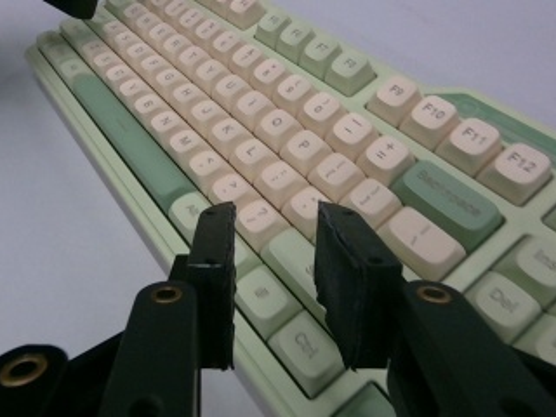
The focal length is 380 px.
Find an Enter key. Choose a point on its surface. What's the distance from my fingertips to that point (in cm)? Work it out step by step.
Where the fingertips would meet: at (272, 230), depth ≈ 11.2 cm
Enter key: at (450, 204), depth ≈ 13.5 cm
Forward = object depth - fingertip depth = 13.5 - 11.2 = 2.3 cm
Right of the fingertips ≈ 6.6 cm
Down from the fingertips ≈ -0.8 cm
Total distance = √(forward² + right² + down²) = √(2.3² + 6.6² + (-0.8)²) = 7.0 cm
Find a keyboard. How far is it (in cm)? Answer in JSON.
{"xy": [223, 106], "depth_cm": 19.5}
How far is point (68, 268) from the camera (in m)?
0.187
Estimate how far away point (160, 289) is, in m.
0.072
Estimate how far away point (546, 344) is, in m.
0.110
